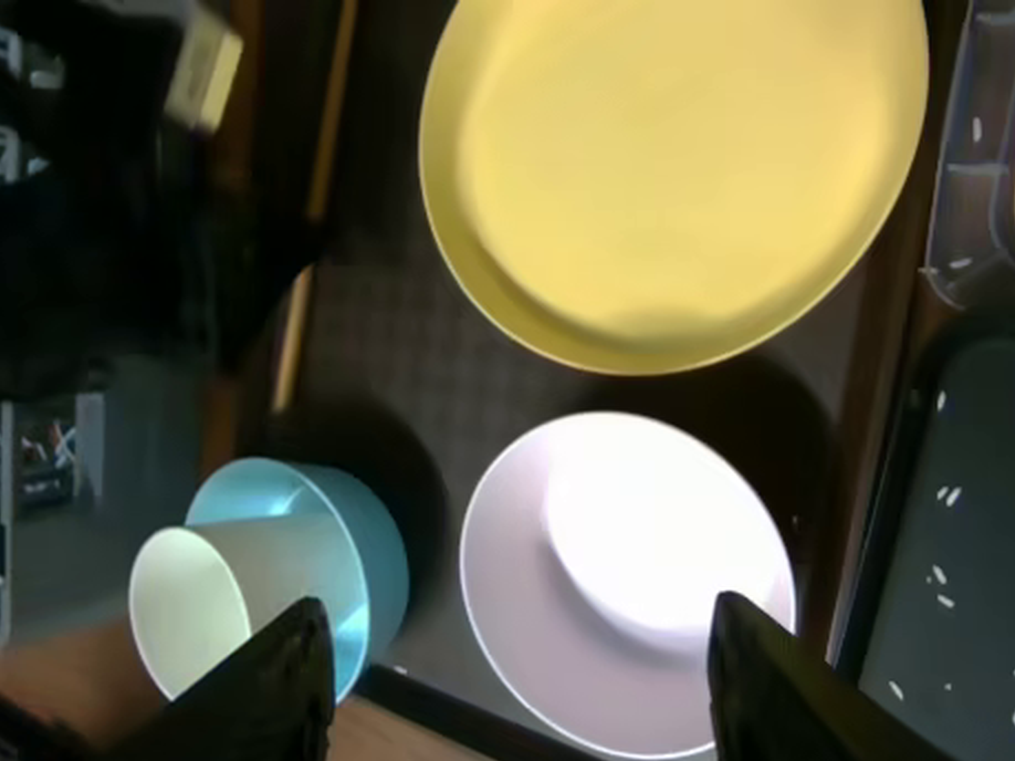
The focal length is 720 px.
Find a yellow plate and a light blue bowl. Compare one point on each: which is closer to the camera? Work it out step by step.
Yellow plate: pixel (668, 140), depth ≈ 26.9 cm
Light blue bowl: pixel (259, 487), depth ≈ 33.8 cm
Comparison: 26.9 < 33.8
Answer: yellow plate
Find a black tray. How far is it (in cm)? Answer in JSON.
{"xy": [1011, 421], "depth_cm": 22.4}
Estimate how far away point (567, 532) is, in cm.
29.7
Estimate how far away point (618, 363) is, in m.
0.272
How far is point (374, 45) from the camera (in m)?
0.333
